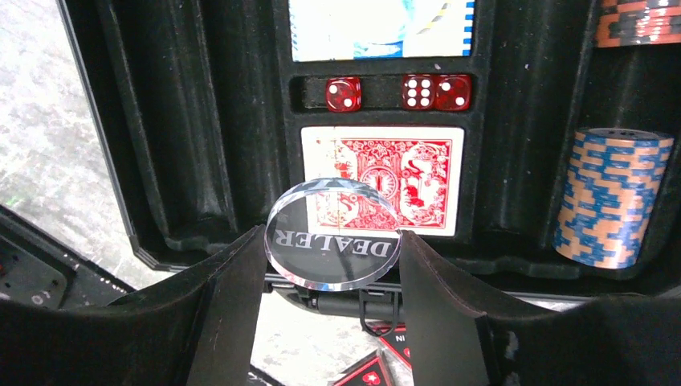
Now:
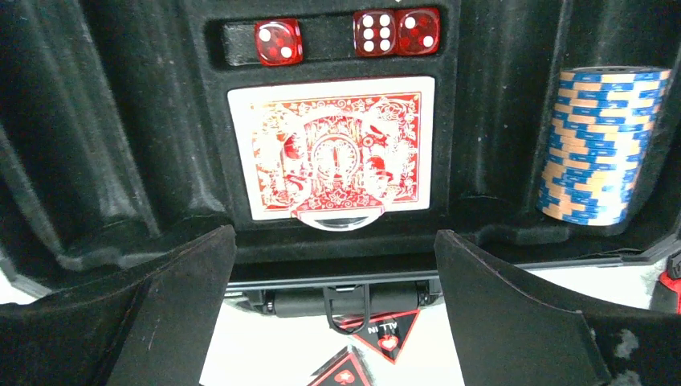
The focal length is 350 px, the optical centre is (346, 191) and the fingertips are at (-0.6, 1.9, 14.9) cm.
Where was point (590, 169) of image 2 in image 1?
[596, 217]
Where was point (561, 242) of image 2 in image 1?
[571, 279]
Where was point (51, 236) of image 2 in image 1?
[163, 223]
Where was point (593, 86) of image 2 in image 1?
[599, 147]
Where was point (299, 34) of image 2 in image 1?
[359, 89]
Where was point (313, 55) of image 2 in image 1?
[369, 104]
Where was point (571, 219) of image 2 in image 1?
[579, 259]
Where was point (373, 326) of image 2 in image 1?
[400, 334]
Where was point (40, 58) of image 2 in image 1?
[175, 95]
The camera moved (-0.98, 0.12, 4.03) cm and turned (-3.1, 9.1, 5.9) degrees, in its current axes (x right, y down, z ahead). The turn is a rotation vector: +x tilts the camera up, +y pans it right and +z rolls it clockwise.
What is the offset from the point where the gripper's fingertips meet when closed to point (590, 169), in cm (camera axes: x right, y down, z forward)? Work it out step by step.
Same point in image 1: (596, 217)
Lens distortion: small
Without the rotation = (596, 217) rotated by (3.1, -9.1, -5.9) degrees = (520, 176)
Parallax in x = 520 − 590 = -70 px
Pixels from centre = 520 − 346 = 174 px
Depth = (focal length × move right − pixels from centre × move ahead) ÷ parallax = (350 × (-0.98) − 174 × 4.03) ÷ (-70) = (-343 − 701.22) ÷ (-70) = -1044.22 ÷ (-70) = 14.9 cm
Right of the camera = (x − centre x) × depth ÷ focal length = (590 − 346) × 14.9 ÷ 350 = 10.4 cm
Down from the camera = (y − centre y) × depth ÷ focal length = (169 − 191) × 14.9 ÷ 350 = -0.9 cm
From the fingertips = (right, down, depth) − fingertips = (10.4, -0.9, 14.9) − (-0.6, 1.9, 14.9) = (11.0, -2.8, 0.0) cm
Between the fingers? no
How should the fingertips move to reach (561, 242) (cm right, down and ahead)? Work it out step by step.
Same point in image 1: (571, 279)
Lens distortion: small
Without the rotation = (571, 279) rotated by (3.1, -9.1, -5.9) degrees = (503, 234)
Parallax in x = 503 − 561 = -58 px
Pixels from centre = 503 − 346 = 157 px
Depth = (focal length × move right − pixels from centre × move ahead) ÷ parallax = (350 × (-0.98) − 157 × 4.03) ÷ (-58) = (-343 − 632.71) ÷ (-58) = -975.71 ÷ (-58) = 16.8 cm
Right of the camera = (x − centre x) × depth ÷ focal length = (561 − 346) × 16.8 ÷ 350 = 10.3 cm
Down from the camera = (y − centre y) × depth ÷ focal length = (242 − 191) × 16.8 ÷ 350 = 2.4 cm
From the fingertips = (right, down, depth) − fingertips = (10.3, 2.4, 16.8) − (-0.6, 1.9, 14.9) = (10.9, 0.5, 1.9) cm
Between the fingers? no
